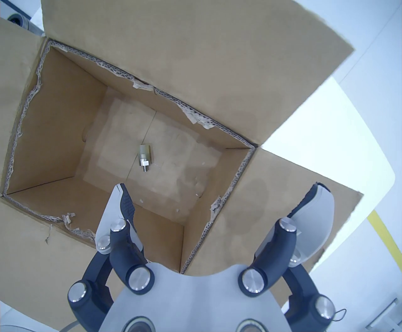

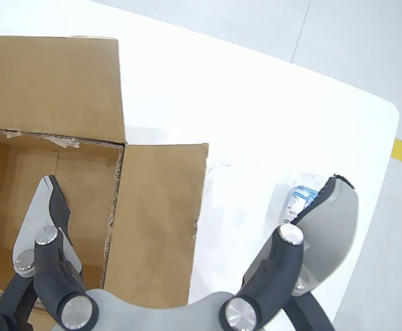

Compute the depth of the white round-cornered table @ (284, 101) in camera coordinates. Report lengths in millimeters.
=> About 464 mm.
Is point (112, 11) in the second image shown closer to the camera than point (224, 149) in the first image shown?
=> No.
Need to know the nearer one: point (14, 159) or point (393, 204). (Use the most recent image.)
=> Point (14, 159).
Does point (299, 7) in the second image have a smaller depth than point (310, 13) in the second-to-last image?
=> No.
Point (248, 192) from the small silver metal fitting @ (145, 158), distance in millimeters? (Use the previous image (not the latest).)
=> About 239 mm.
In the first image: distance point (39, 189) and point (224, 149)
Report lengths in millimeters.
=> About 363 mm.
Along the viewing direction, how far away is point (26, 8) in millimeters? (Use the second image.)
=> About 428 mm.
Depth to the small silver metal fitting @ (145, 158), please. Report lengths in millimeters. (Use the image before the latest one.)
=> About 340 mm.
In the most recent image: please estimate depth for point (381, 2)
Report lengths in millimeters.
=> About 1240 mm.
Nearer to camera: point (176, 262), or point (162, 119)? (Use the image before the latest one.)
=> Point (176, 262).
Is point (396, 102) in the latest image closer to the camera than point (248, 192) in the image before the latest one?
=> No.
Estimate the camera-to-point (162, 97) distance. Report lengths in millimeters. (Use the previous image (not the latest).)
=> About 195 mm.
